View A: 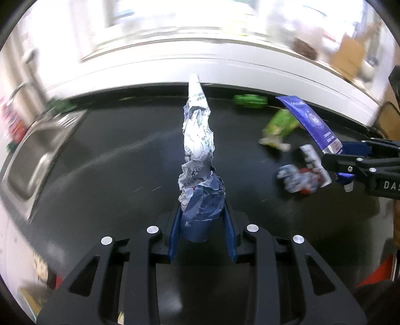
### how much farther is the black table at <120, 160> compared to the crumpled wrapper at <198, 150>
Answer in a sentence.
Depth-wise, the black table at <120, 160> exceeds the crumpled wrapper at <198, 150> by 176 mm.

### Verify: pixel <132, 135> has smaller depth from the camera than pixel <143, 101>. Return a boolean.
True

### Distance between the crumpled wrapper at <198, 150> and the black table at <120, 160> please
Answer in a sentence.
Taking depth into account, the crumpled wrapper at <198, 150> and the black table at <120, 160> are 236 mm apart.

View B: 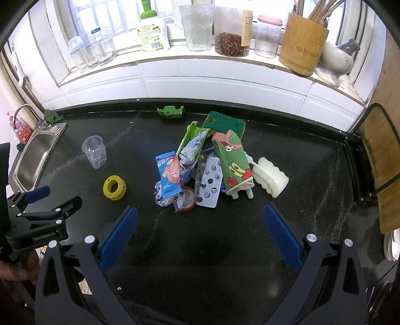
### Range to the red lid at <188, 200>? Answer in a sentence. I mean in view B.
In camera coordinates, the red lid at <188, 200> has a depth of 298 mm.

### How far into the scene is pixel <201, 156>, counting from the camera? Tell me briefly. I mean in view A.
The camera sees pixel <201, 156> at a depth of 101 mm.

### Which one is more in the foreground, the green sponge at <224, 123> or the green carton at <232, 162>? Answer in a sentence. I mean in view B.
In the depth comparison of the green sponge at <224, 123> and the green carton at <232, 162>, the closer one is the green carton.

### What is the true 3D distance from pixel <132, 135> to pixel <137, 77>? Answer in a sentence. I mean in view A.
Measured point to point, pixel <132, 135> and pixel <137, 77> are 238 mm apart.

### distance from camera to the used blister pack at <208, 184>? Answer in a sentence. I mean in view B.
The used blister pack at <208, 184> sits 307 mm from the camera.

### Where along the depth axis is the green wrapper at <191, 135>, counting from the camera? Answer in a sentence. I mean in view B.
The green wrapper at <191, 135> lies at roughly 347 mm from the camera.

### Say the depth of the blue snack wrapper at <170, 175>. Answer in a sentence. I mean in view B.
The distance from the camera to the blue snack wrapper at <170, 175> is 276 mm.

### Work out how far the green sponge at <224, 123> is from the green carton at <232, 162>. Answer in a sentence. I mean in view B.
A straight line from the green sponge at <224, 123> to the green carton at <232, 162> would be 126 mm long.

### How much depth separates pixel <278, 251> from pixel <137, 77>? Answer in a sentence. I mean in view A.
Seen from the camera, pixel <137, 77> lies further off than pixel <278, 251> by about 342 mm.

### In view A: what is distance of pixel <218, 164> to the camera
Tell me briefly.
The distance from the camera to pixel <218, 164> is 290 mm.

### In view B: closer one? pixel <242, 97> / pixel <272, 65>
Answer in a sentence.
Comparing how far pixel <242, 97> and pixel <272, 65> are from the camera, the nearer is pixel <272, 65>.

